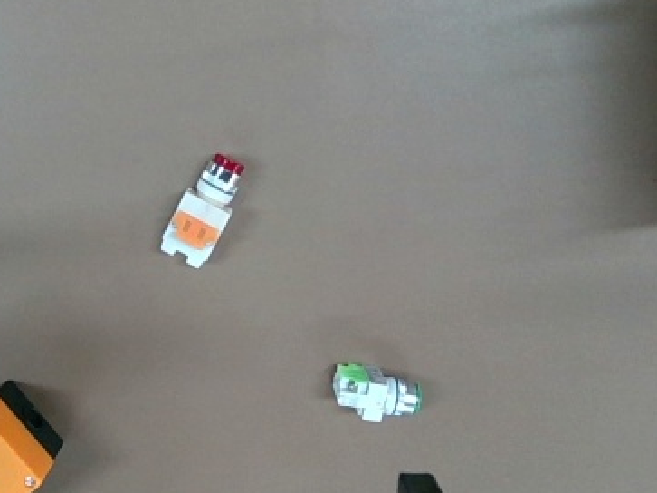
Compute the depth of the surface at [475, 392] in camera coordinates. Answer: Approximately 57.7 centimeters.
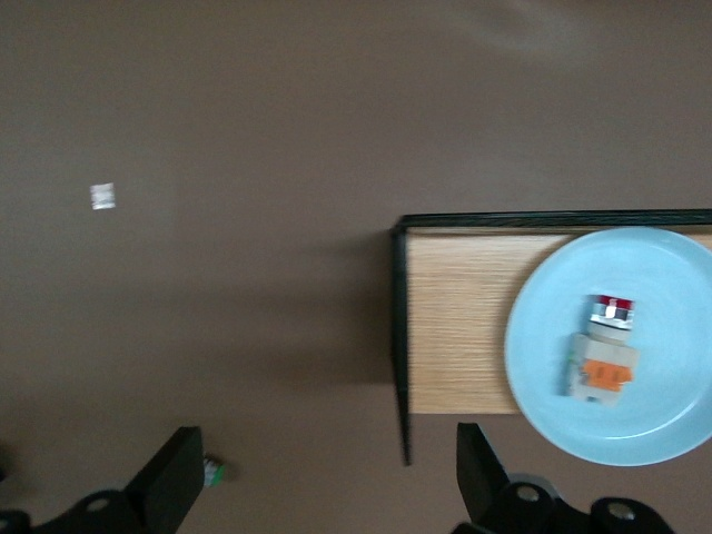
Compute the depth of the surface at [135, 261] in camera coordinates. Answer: Approximately 52.1 centimeters.
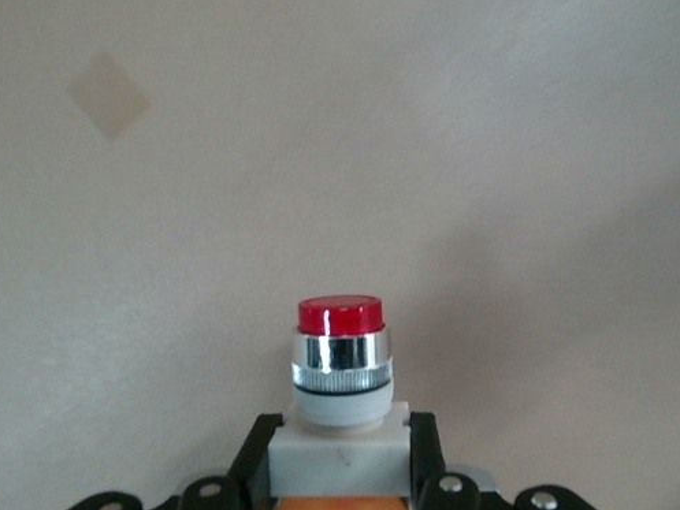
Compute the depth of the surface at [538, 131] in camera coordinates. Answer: Approximately 20.5 centimeters.
